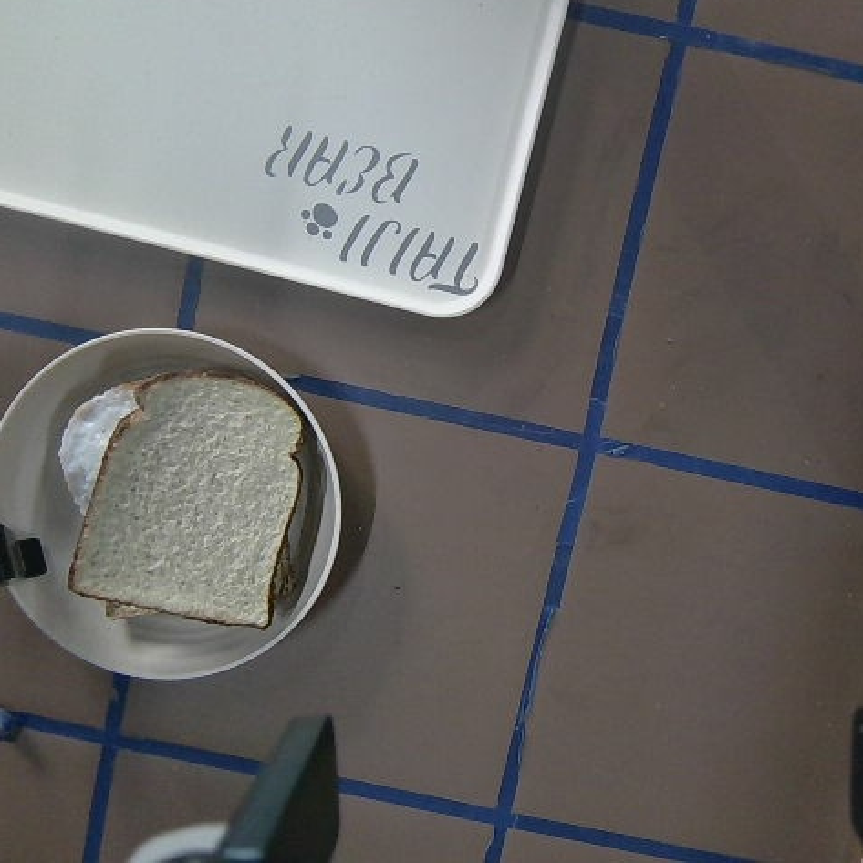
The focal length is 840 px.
* **the plate at pixel (24, 493) forward offset from fingertips along the gripper's pointing direction (centimetres):** 32.3
* **gap fingertips the bread at pixel (199, 480) (centimetres):** 37.0
